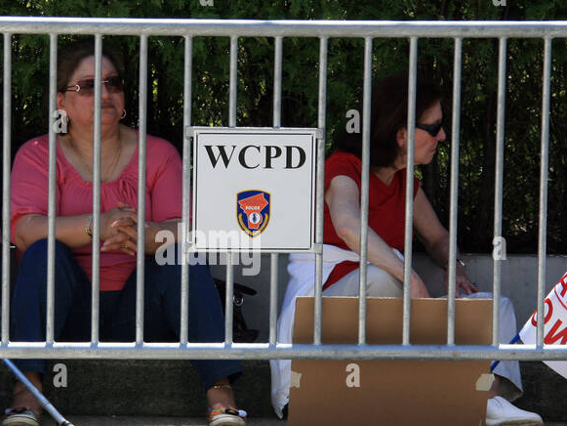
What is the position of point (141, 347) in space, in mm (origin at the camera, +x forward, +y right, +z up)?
(5576, -495, -466)

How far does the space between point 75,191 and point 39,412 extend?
85 centimetres

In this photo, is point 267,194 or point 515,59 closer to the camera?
point 267,194

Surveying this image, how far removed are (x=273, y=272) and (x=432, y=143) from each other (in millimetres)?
1056

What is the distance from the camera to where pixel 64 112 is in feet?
20.6

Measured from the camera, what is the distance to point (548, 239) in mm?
7558

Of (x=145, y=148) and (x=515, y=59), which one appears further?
(x=515, y=59)

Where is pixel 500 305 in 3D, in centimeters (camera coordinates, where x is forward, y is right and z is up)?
(601, 80, -34)

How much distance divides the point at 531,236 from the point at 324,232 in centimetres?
176

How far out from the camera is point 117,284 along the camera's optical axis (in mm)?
6170

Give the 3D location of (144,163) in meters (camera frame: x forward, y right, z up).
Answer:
(5.71, -0.49, 0.17)

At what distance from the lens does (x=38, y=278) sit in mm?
5823

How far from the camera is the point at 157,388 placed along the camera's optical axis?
6219 millimetres

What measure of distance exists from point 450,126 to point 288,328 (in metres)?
1.53

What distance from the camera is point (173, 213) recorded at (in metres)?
6.10

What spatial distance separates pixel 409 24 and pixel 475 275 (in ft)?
5.90

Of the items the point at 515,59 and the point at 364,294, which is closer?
the point at 364,294

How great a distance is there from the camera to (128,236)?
233 inches

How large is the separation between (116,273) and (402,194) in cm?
121

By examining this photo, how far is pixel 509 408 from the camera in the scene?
604 cm

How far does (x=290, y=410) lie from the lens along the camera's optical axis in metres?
5.80
